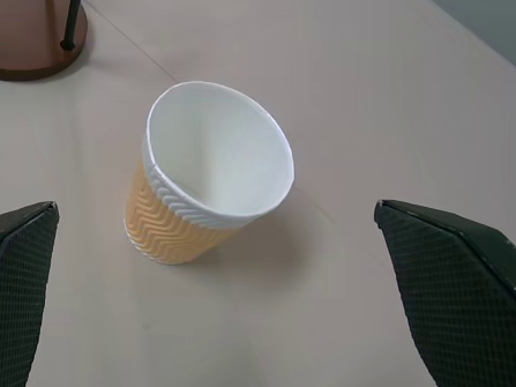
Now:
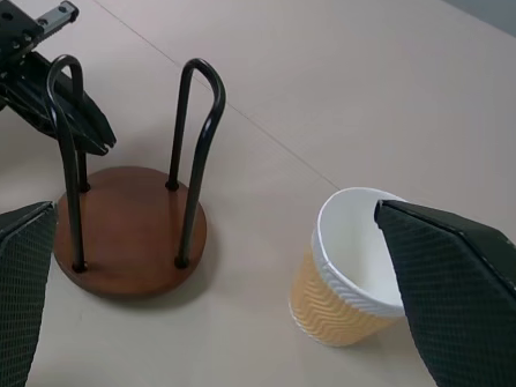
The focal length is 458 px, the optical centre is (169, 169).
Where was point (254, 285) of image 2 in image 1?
[84, 200]
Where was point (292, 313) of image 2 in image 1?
[126, 230]
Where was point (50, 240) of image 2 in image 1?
on the gripper
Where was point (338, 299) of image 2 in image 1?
[168, 211]
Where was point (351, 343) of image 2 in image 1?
[187, 259]
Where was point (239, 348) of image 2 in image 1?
[60, 272]
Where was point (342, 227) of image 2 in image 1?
[181, 128]
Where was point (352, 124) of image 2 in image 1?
[209, 26]
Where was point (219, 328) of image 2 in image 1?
hidden
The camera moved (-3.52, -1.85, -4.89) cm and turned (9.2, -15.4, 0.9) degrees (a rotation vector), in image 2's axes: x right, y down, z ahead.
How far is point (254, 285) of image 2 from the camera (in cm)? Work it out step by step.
Same point in image 1: (84, 200)
Lens distortion: small
Corrected for the turn = (84, 200) rotated by (-9.2, 15.4, -0.9) degrees = (209, 275)
Parallax in x = 209 − 254 = -45 px
Pixels from centre = 209 − 169 = 40 px
Depth = (focal length × move right − pixels from centre × move ahead) ÷ parallax = (458 × (-3.52) − 40 × (-4.89)) ÷ (-45) = (-1612.16 − (-195.6)) ÷ (-45) = -1416.56 ÷ (-45) = 31.5 cm
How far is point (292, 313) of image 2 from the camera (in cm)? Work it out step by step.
Same point in image 1: (126, 230)
Lens distortion: small
Corrected for the turn = (126, 230) rotated by (-9.2, 15.4, -0.9) degrees = (253, 308)
Parallax in x = 253 − 292 = -39 px
Pixels from centre = 253 − 169 = 84 px
Depth = (focal length × move right − pixels from centre × move ahead) ÷ parallax = (458 × (-3.52) − 84 × (-4.89)) ÷ (-39) = (-1612.16 − (-410.76)) ÷ (-39) = -1201.4 ÷ (-39) = 30.8 cm
